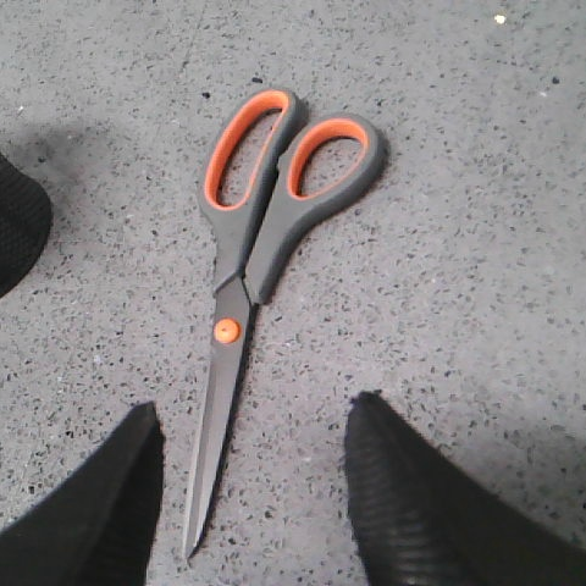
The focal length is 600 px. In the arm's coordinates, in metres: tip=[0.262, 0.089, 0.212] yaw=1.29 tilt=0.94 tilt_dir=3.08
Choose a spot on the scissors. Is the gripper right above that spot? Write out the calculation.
Scissors: at (259, 228)
Going straight down, the gripper lands at: (349, 521)
Offset right in the picture ≈ -0.023 m
Offset up in the picture ≈ 0.116 m
Picture right, in the arm's axes = (cos(yaw), sin(yaw)) = (cos(1.29), sin(1.29)) = (0.277, 0.961)
Picture up, in the arm's axes = (-sin(yaw), cos(yaw)) = (-0.961, 0.277)
Move = offset right · picture right + offset up · picture up = -0.023 · (0.277, 0.961) + 0.116 · (-0.961, 0.277) = (-0.118, 0.010) m
Target = tip + move = (0.262, 0.089) + (-0.118, 0.010) = (0.144, 0.099) m
Length of the move = √((-0.118)² + 0.010²) = 0.118 m
Lined up (within 0.02 m)? 0.118 ≥ 0.02, so no
